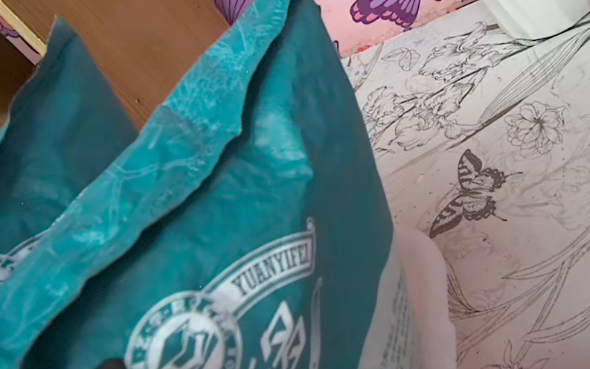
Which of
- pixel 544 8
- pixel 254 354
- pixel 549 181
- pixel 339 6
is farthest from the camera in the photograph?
pixel 339 6

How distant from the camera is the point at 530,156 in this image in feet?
1.331

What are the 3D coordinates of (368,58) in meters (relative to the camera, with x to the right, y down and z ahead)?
(0.104, -0.163, 0.666)

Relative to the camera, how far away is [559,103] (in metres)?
0.419

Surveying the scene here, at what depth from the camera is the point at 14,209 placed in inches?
8.04

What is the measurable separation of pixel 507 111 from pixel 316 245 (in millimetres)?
384

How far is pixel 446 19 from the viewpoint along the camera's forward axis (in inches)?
24.07

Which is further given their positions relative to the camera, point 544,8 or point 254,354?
point 544,8

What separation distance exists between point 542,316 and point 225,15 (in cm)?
57.5

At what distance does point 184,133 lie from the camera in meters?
0.143

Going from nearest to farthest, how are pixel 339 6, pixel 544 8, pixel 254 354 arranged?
pixel 254 354 → pixel 544 8 → pixel 339 6

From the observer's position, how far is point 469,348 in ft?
1.140

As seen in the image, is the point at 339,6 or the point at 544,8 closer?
the point at 544,8

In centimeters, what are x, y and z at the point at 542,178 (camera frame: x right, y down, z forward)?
(20.4, -0.4, 38.8)

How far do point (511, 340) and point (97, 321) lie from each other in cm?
29.3

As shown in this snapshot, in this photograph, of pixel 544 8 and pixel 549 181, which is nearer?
pixel 549 181

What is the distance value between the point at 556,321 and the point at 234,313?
278mm

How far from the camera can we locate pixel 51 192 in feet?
0.697

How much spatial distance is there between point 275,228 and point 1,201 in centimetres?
12.2

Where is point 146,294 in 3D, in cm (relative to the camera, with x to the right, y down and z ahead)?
(-3.0, 2.1, 11.8)

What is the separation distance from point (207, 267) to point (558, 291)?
29.1 centimetres

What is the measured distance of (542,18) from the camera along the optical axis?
0.459m

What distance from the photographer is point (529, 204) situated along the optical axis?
38.1 centimetres
